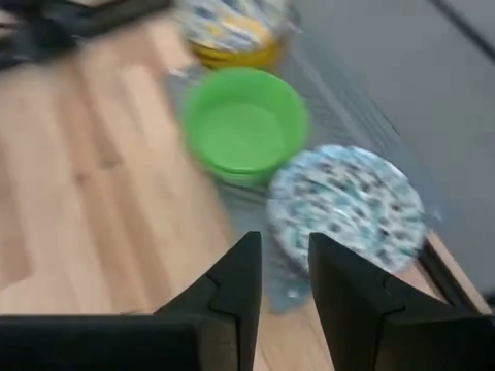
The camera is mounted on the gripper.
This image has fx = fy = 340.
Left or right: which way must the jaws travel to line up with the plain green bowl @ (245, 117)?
Left.
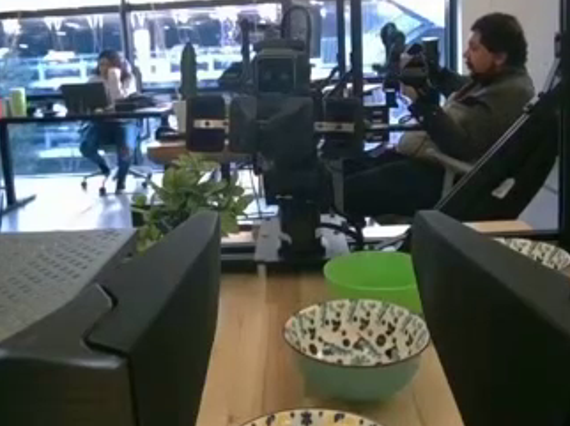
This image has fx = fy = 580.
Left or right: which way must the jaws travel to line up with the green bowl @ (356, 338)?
Right.
